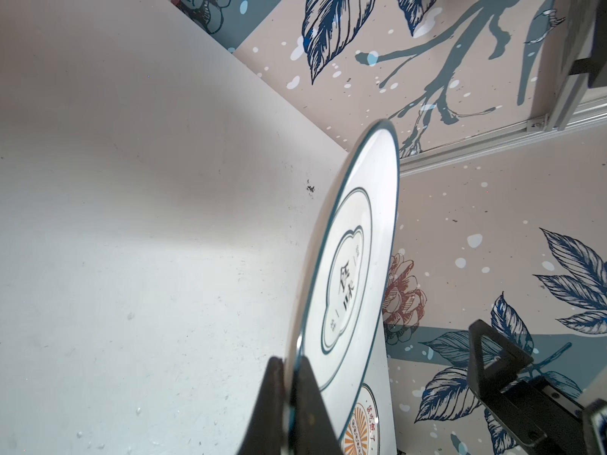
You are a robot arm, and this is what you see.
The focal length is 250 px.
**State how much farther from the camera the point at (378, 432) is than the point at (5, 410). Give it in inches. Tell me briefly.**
by 16.2 inches

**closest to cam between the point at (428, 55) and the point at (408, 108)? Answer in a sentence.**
The point at (428, 55) is closer to the camera.

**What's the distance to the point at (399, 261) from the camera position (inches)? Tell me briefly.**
About 30.1 inches.

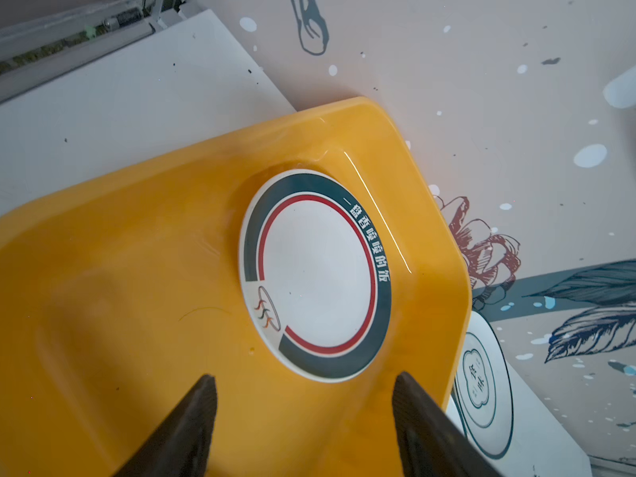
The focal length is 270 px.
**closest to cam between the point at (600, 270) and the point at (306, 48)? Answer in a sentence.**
The point at (306, 48) is closer to the camera.

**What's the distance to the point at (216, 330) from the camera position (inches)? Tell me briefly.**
About 7.5 inches.

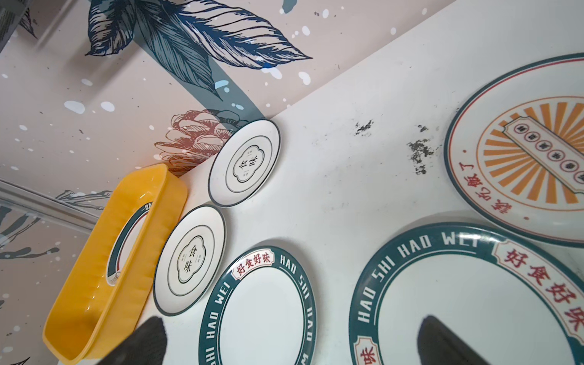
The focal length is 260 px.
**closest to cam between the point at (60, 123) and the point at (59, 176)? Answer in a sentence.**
The point at (60, 123) is closer to the camera.

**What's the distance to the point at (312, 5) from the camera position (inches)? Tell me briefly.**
About 15.7 inches.

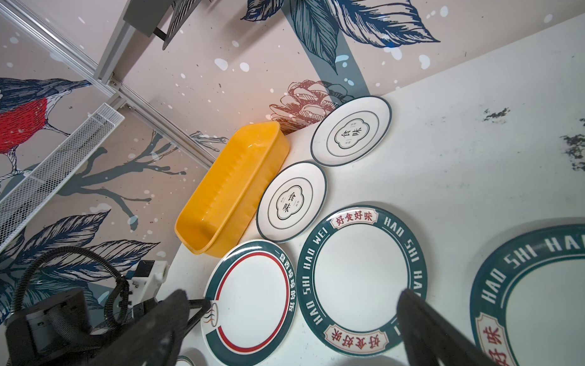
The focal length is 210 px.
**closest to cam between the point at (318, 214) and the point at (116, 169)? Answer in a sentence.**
The point at (318, 214) is closer to the camera.

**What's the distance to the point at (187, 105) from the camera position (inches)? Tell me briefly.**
About 26.1 inches.

